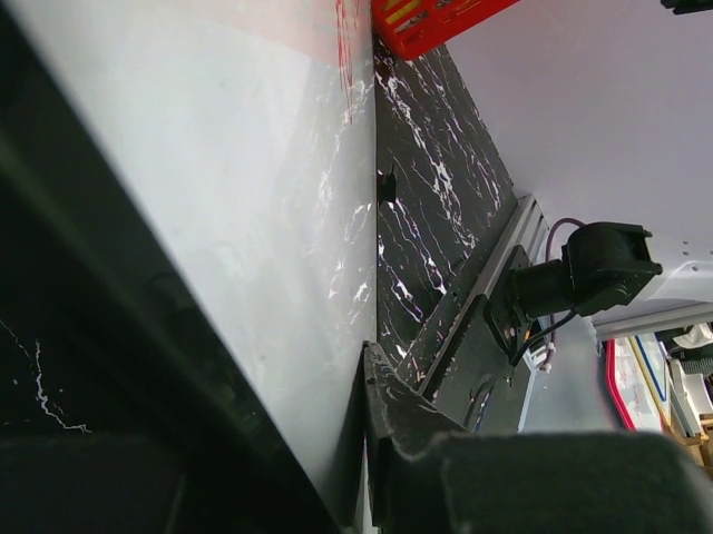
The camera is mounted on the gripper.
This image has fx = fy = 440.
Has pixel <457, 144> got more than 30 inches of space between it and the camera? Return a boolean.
False
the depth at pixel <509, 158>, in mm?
The z-distance from the camera to pixel <509, 158> is 672 millimeters.
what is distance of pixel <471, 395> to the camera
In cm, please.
The depth of pixel <471, 395> is 36.4 centimeters.
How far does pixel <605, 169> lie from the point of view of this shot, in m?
Pixel <605, 169> is at a depth of 0.700 meters.
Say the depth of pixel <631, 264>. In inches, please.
Seen from the camera, pixel <631, 264> lies at a depth of 16.9 inches.
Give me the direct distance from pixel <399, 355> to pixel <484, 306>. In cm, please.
Between pixel <399, 355> and pixel <484, 306>, the distance is 32.9 centimeters.
